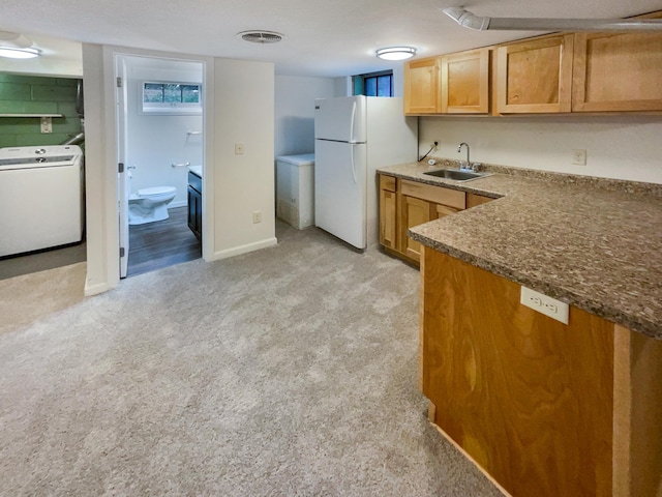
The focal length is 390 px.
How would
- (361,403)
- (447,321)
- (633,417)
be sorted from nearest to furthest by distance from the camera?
(633,417), (447,321), (361,403)

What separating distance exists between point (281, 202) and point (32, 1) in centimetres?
345

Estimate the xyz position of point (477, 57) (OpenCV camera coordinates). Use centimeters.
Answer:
(112, -146, 300)

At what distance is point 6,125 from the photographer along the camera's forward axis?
168 inches

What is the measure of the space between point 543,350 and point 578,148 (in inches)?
86.9

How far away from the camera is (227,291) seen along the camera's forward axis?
321 centimetres

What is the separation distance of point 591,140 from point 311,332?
2.36 meters

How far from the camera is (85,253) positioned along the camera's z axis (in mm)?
4121

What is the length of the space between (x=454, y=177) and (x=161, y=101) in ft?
13.6

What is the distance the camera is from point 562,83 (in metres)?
2.49

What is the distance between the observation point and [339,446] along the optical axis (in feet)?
5.47

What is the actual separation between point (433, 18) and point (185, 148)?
447 cm

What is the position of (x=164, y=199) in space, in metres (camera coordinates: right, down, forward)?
(-2.17, -0.64, 5.13)

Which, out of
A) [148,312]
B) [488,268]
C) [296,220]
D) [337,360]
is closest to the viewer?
[488,268]

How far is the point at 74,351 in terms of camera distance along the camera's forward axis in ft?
7.74

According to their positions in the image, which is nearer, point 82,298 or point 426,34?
point 426,34

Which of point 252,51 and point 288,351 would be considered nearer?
point 288,351

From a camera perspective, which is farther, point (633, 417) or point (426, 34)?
point (426, 34)

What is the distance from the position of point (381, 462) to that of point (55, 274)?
11.0 feet

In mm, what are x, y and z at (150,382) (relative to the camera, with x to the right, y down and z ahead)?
(-962, 714, 2086)

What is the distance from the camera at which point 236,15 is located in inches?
84.4

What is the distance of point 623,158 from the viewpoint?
2598 mm

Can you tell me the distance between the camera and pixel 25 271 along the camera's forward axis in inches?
141
